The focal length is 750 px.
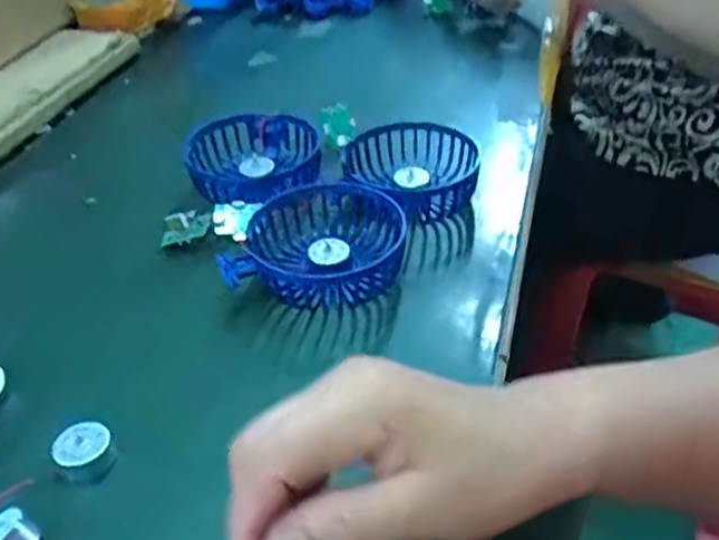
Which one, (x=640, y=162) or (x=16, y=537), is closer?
(x=16, y=537)

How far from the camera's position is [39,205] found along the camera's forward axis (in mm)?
522

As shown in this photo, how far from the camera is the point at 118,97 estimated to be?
0.63 metres

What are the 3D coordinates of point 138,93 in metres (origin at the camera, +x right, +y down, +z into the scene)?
(-0.188, -0.151, 0.648)

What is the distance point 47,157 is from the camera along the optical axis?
1.790 feet

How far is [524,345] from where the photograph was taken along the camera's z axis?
1.25 metres

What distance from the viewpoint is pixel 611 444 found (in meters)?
0.29

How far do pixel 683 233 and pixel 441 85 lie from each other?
1.170 ft

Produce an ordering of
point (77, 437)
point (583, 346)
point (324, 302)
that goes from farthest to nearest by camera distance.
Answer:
1. point (583, 346)
2. point (324, 302)
3. point (77, 437)

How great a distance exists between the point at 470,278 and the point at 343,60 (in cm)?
35.0

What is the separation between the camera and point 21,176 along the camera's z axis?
53.1 cm

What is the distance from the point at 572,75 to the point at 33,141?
0.55m

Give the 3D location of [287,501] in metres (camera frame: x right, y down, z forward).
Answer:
(-0.023, 0.074, 0.240)

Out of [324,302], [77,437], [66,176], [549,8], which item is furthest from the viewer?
[549,8]

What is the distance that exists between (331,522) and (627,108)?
0.67 metres

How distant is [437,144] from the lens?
507 mm

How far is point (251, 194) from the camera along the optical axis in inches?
18.71

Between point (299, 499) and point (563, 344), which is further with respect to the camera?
point (563, 344)

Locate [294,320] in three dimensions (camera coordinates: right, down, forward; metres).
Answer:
(-0.035, 0.028, 0.414)

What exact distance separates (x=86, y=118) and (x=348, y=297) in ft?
0.99

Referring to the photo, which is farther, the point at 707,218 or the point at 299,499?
the point at 707,218

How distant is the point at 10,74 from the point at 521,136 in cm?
40.7

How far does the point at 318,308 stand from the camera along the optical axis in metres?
0.40
